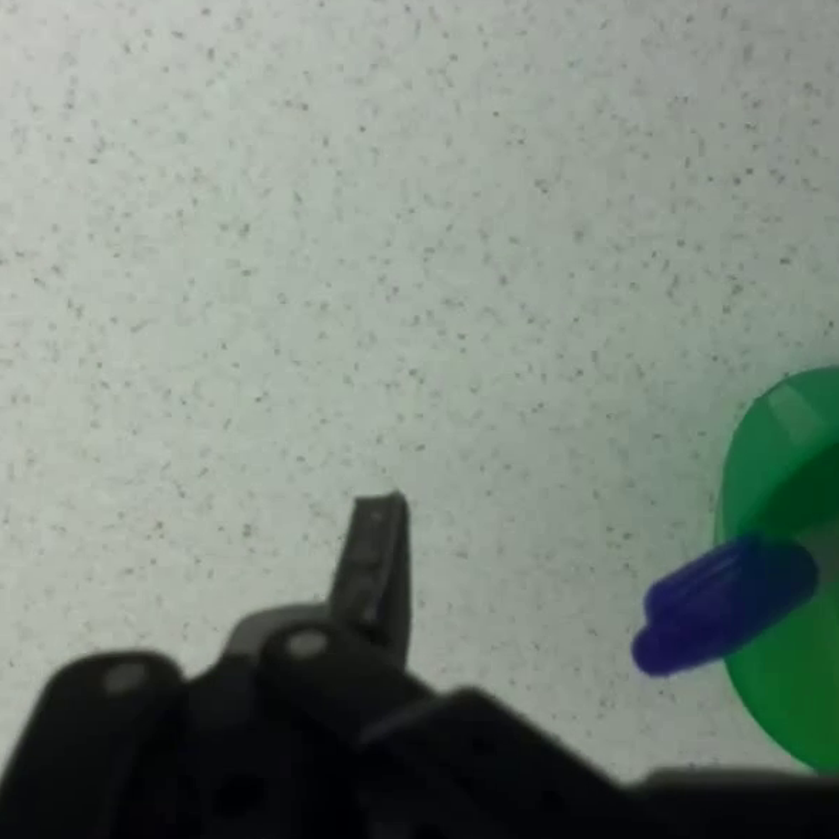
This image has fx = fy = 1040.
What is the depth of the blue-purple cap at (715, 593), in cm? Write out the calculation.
True size ≈ 1.5 cm
Edge pixels: (695, 560), (744, 643)
Size in the image = √((744 - 695)² + (643 - 560)²) = 96 px
Distance = focal length · true size / size in the image = 1040 · 1.5 / 96 = 16.2 cm
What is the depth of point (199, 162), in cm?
25.5
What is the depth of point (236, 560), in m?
0.282
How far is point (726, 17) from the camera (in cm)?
23.5
